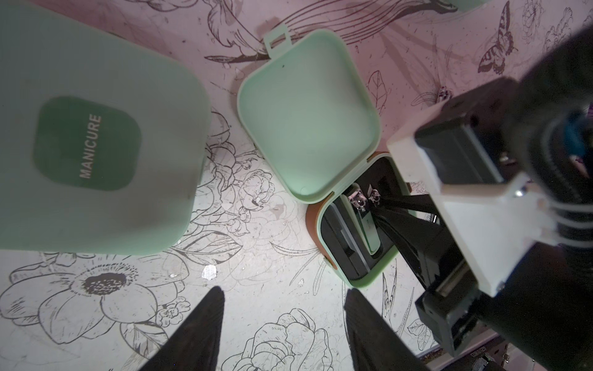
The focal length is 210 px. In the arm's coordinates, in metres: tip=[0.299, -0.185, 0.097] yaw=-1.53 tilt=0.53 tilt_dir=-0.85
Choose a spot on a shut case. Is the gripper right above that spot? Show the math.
Shut case: pixel (95, 144)
Spot straight below the gripper: (244, 233)
Offset right in the picture ≈ -0.079 m
Offset up in the picture ≈ 0.066 m
Picture right, in the arm's axes = (cos(yaw), sin(yaw)) = (cos(-1.53), sin(-1.53)) = (0.041, -0.999)
Picture up, in the arm's axes = (-sin(yaw), cos(yaw)) = (0.999, 0.041)
Move = offset right × picture right + offset up × picture up = -0.079 × (0.041, -0.999) + 0.066 × (0.999, 0.041) = (0.063, 0.082) m
Target = tip + move = (0.299, -0.185) + (0.063, 0.082) = (0.362, -0.103) m
Length of the move = √(0.063² + 0.082²) = 0.103 m
Lined up (within 0.02 m)? 0.103 ≥ 0.02, so no
